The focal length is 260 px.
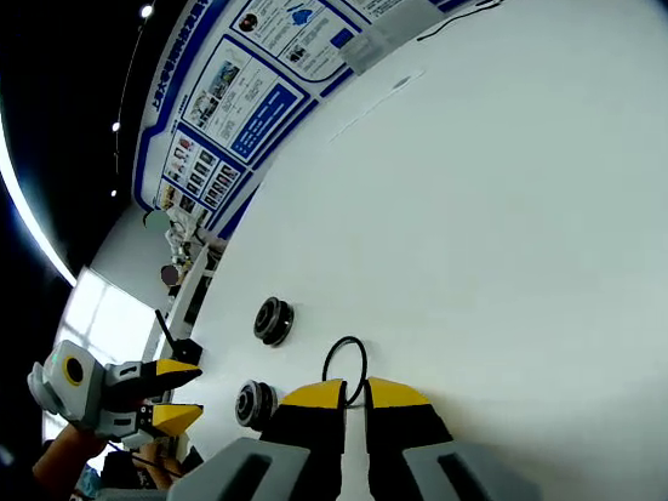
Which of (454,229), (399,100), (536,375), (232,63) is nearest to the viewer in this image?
(536,375)

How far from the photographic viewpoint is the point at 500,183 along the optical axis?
0.401 feet

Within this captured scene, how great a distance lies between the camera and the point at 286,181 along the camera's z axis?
0.58 meters

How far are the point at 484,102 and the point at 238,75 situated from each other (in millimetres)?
2495

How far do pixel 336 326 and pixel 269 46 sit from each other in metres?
2.38

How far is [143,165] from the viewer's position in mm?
2894

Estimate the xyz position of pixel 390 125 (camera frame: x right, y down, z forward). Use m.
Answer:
(0.069, -0.159, 0.293)

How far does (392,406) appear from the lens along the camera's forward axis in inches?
3.26

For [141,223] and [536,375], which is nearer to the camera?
[536,375]

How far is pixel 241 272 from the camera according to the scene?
1.498ft

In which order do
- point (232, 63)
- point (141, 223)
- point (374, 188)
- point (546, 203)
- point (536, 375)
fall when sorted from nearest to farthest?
point (536, 375) → point (546, 203) → point (374, 188) → point (232, 63) → point (141, 223)

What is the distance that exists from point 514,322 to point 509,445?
0.05m

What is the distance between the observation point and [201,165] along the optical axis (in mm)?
2849

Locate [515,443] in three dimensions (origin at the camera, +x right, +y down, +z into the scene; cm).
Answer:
(6.3, 6.9, 5.4)

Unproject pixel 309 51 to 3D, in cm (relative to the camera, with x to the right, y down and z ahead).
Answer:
(-23.9, -164.4, 165.1)

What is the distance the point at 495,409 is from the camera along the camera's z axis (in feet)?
0.23

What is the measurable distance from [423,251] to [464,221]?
1.20 inches

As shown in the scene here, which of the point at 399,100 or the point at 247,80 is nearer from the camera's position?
the point at 399,100

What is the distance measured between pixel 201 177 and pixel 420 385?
3596mm

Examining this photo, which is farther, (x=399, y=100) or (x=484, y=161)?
(x=399, y=100)

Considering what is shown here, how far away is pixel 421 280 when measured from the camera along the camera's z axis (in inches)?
5.31

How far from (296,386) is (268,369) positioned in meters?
0.05

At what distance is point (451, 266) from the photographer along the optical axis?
12.3 cm
